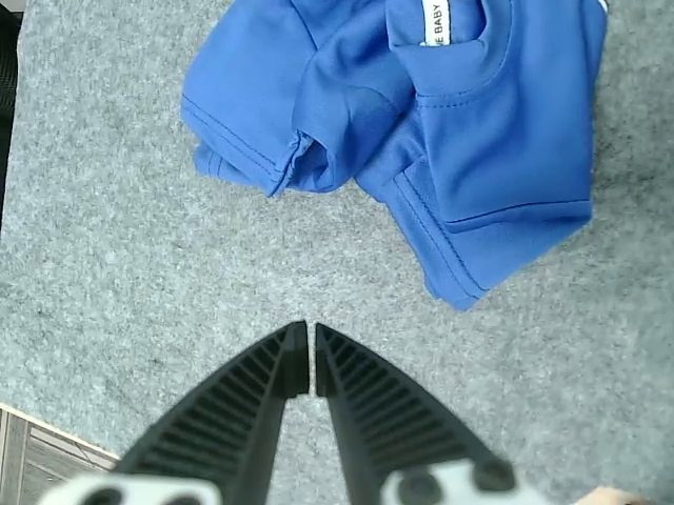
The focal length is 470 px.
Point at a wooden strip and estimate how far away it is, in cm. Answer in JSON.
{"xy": [42, 463], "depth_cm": 122.6}
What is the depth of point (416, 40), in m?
0.204
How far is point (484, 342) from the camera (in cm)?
25.4
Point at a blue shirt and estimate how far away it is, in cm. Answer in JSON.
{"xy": [454, 137], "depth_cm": 20.1}
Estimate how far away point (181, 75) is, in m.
0.309
